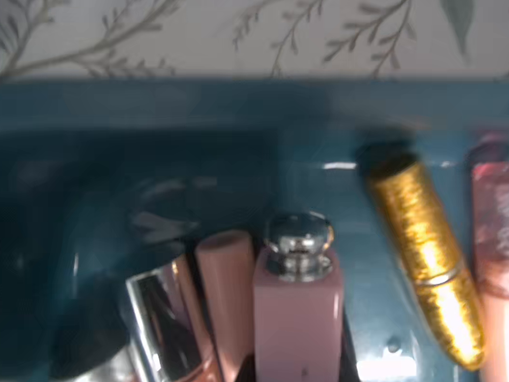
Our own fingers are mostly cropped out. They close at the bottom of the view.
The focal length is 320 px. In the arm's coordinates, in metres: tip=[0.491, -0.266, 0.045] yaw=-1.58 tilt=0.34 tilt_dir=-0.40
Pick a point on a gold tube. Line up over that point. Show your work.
Gold tube: pixel (426, 263)
Spot straight below the gripper: (293, 370)
Gap right in the image ≈ 0.041 m
Gap up in the image ≈ 0.028 m
Image right, in the arm's axes = (cos(yaw), sin(yaw)) = (cos(-1.58), sin(-1.58)) = (-0.009, -1.000)
Image up, in the arm's axes = (-sin(yaw), cos(yaw)) = (1.000, -0.009)
Move = gap right × image right + gap up × image up = 0.041 × (-0.009, -1.000) + 0.028 × (1.000, -0.009) = (0.028, -0.041) m
New position = tip + move = (0.491, -0.266) + (0.028, -0.041) = (0.519, -0.307) m
Distance to move = √(0.028² + (-0.041)²) = 0.050 m
Lined up already (within 0.02 m)? 0.050 ≥ 0.02, so no
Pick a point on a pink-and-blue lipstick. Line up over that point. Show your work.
Pink-and-blue lipstick: pixel (296, 314)
Spot straight below the gripper: (293, 370)
Gap right in the image ≈ -0.001 m
Gap up in the image ≈ 0.029 m
Image right, in the arm's axes = (cos(yaw), sin(yaw)) = (cos(-1.58), sin(-1.58)) = (-0.009, -1.000)
Image up, in the arm's axes = (-sin(yaw), cos(yaw)) = (1.000, -0.009)
Move = gap right × image right + gap up × image up = -0.001 × (-0.009, -1.000) + 0.029 × (1.000, -0.009) = (0.029, 0.001) m
New position = tip + move = (0.491, -0.266) + (0.029, 0.001) = (0.520, -0.265) m
Distance to move = √(0.029² + 0.001²) = 0.029 m
Lined up already (within 0.02 m)? 0.029 ≥ 0.02, so no
